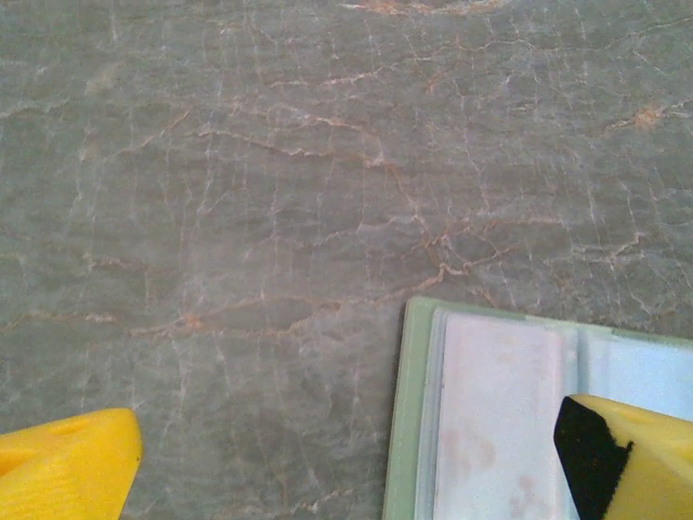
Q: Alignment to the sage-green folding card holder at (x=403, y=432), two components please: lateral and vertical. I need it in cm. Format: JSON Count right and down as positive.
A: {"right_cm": 2.5, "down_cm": 7.7}
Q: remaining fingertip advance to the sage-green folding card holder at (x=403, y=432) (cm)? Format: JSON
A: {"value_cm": 6.6}
